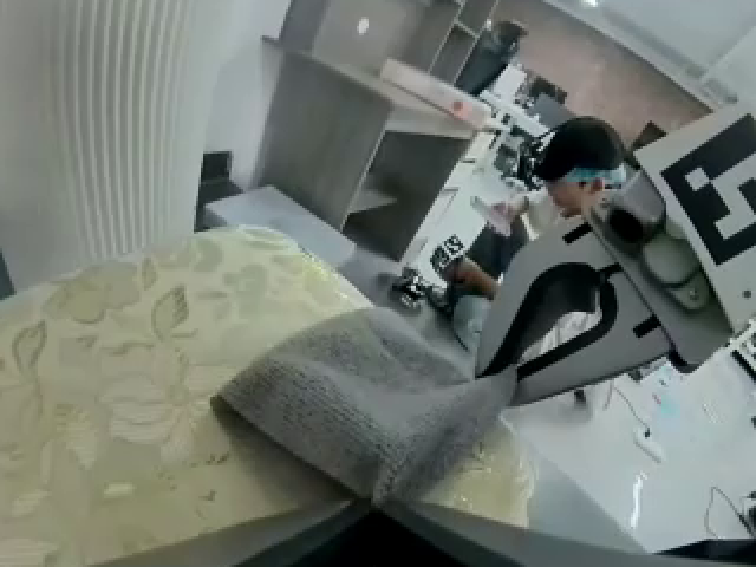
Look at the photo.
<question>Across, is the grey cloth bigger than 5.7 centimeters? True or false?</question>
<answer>True.</answer>
